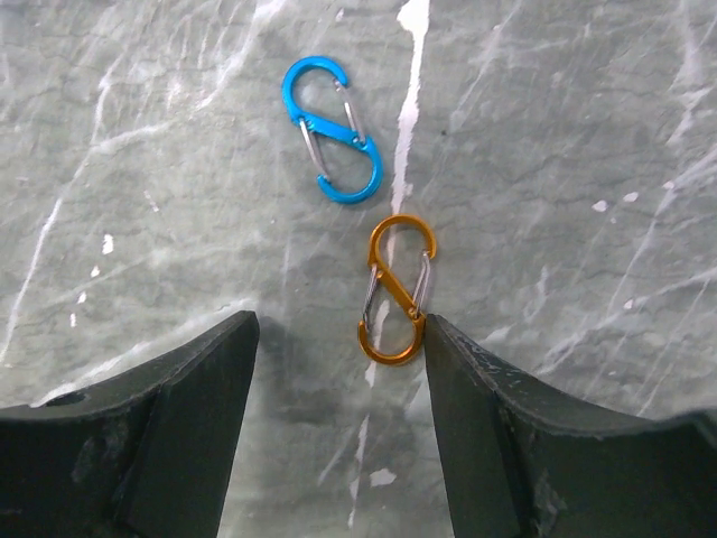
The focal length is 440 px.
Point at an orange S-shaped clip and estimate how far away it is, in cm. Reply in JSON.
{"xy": [382, 275], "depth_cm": 15.2}
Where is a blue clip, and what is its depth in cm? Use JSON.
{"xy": [312, 126], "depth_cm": 14.7}
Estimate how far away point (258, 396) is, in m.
0.157
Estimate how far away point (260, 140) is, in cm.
15.3
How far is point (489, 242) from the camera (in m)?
0.151
